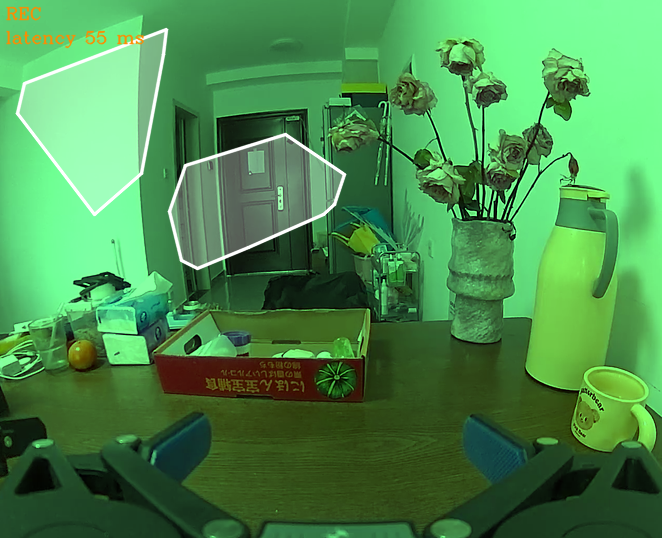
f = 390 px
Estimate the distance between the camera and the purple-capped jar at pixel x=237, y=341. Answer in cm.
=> Roughly 64 centimetres
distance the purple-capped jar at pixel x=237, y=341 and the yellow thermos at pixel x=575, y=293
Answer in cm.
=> Roughly 55 centimetres
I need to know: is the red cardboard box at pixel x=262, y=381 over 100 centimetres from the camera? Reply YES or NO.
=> NO
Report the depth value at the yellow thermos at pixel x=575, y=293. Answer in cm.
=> Roughly 50 centimetres
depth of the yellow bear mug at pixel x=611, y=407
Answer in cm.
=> Roughly 35 centimetres
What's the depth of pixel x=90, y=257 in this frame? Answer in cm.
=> Roughly 282 centimetres
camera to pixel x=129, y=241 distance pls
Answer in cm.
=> Roughly 283 centimetres
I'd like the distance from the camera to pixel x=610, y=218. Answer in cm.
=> Roughly 43 centimetres
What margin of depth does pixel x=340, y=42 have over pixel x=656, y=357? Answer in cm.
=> Roughly 329 centimetres
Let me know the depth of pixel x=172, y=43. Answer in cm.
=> Roughly 322 centimetres
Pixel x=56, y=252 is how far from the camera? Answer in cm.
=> Roughly 278 centimetres
